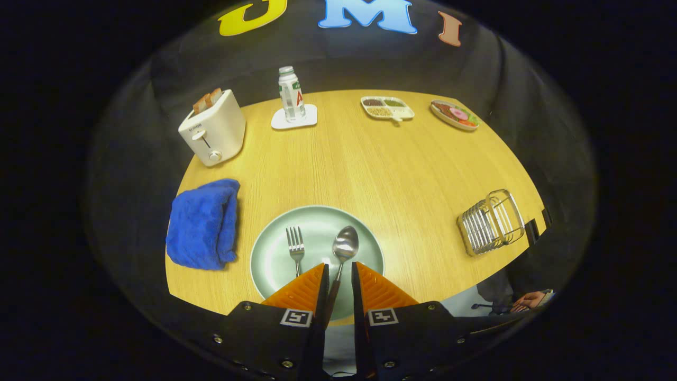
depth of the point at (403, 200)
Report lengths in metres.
0.305
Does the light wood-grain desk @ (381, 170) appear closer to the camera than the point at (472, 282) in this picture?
No
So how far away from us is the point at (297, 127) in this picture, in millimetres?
427
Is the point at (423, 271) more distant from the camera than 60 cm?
No
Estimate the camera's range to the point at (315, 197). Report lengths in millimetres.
309
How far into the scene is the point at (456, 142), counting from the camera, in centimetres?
41.0
